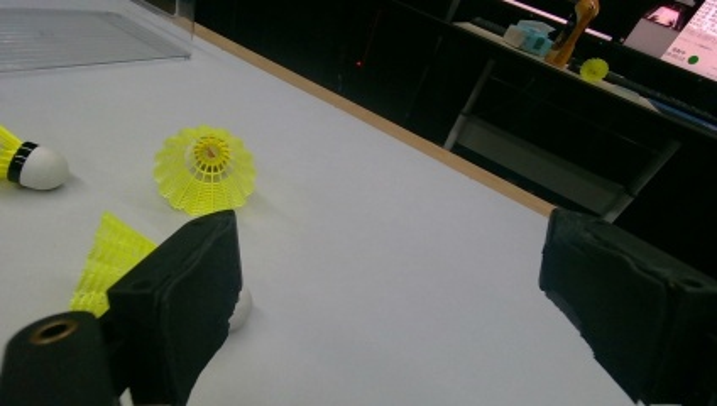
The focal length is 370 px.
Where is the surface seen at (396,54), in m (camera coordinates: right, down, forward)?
(0.204, -0.766, 1.879)

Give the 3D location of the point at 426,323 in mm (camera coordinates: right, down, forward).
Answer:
(47, 80, 244)

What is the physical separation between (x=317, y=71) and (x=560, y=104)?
1.120 m

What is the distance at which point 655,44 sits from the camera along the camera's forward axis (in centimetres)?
135.1

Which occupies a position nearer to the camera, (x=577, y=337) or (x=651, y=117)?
(x=577, y=337)

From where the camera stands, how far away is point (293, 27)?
1.698m

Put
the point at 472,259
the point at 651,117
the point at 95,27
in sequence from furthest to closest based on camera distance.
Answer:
the point at 651,117, the point at 95,27, the point at 472,259

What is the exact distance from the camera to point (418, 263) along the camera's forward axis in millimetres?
290

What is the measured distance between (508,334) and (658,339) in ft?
0.712

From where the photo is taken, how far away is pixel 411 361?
217 mm

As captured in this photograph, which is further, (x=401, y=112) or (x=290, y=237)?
(x=401, y=112)

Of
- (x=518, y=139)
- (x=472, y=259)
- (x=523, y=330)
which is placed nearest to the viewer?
(x=523, y=330)

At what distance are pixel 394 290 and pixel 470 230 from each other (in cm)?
13.1

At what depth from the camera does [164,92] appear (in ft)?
1.251

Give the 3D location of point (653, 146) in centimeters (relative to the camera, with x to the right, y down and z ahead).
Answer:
(116.4, -22.7, 142.7)

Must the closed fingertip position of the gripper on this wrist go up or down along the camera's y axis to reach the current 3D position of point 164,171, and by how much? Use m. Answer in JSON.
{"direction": "up", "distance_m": 0.030}

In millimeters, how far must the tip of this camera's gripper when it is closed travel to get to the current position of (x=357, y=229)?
187

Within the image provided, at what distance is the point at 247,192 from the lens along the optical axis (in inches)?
10.20

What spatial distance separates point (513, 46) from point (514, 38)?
0.094ft

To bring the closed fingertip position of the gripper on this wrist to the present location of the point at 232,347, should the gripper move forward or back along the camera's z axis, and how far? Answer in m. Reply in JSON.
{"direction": "forward", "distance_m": 0.077}

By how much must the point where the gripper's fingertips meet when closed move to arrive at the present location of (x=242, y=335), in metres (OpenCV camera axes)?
(-0.070, 0.062, 0.083)

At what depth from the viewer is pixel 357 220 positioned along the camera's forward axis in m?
0.309

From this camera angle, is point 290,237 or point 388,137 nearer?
point 290,237

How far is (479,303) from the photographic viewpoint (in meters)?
0.275

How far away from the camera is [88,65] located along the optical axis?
1.225ft

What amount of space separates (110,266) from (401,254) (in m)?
0.200

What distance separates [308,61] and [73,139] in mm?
1628
